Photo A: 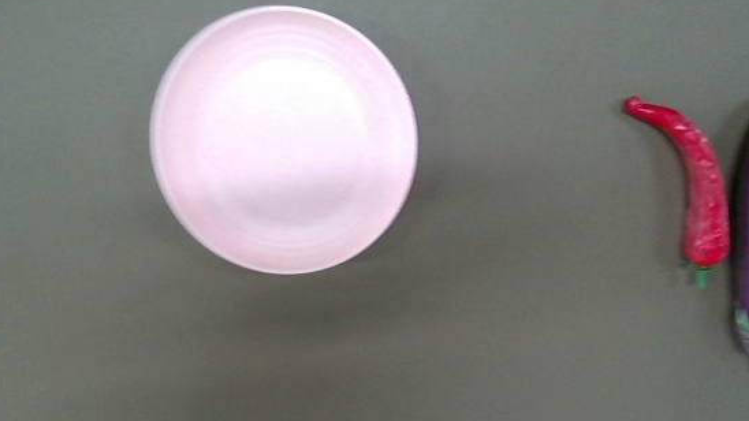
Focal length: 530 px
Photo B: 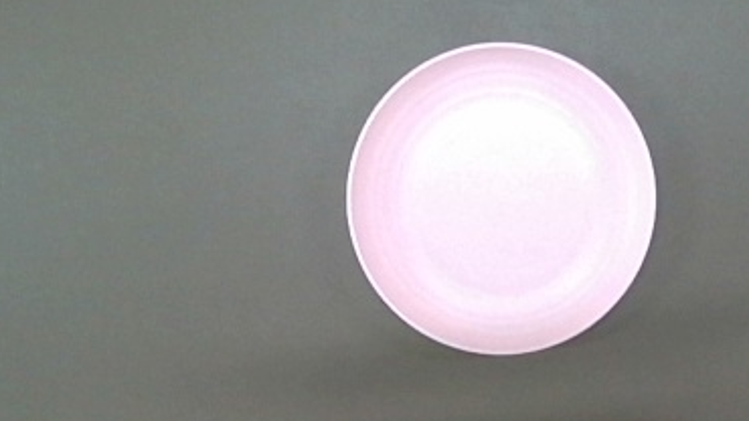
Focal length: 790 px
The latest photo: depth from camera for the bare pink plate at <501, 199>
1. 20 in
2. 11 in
1
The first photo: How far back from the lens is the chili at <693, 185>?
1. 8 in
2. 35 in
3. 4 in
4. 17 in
4
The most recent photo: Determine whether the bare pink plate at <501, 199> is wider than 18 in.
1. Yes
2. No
2
